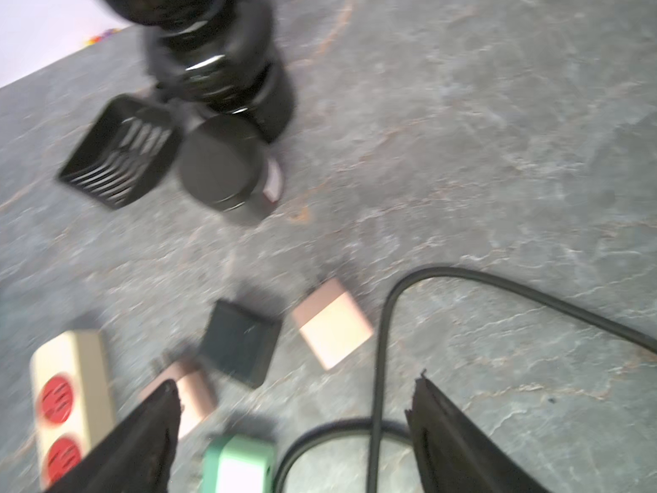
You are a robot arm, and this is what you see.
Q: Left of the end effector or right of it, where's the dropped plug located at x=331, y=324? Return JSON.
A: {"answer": "right"}
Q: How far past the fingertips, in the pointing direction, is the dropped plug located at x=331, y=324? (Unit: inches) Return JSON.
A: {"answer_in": 3.6}
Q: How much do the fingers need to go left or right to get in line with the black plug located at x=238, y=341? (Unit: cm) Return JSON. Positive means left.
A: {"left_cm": 4.1}
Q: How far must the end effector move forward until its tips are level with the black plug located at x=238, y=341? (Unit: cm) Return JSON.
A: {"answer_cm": 9.5}
